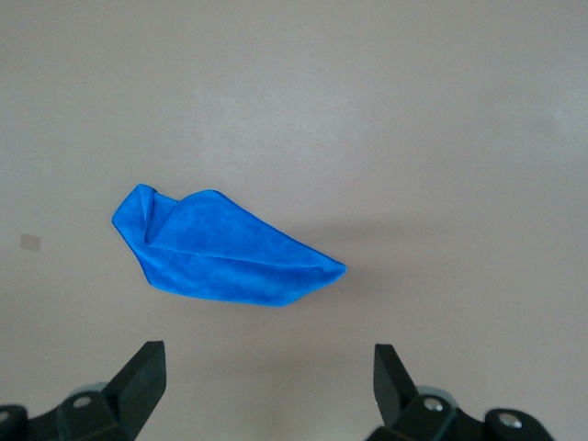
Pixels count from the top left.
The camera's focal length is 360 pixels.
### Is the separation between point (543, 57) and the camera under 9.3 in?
No.

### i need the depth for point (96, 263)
22.1 in.

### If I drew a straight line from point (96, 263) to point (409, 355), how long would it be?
21.0 in.

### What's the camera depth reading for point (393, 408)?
4.7 in.

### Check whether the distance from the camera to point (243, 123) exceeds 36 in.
No.

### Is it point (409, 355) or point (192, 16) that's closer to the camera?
Point (192, 16).

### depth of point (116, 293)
22.4 in.

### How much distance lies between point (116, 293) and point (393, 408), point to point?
21.9 in.

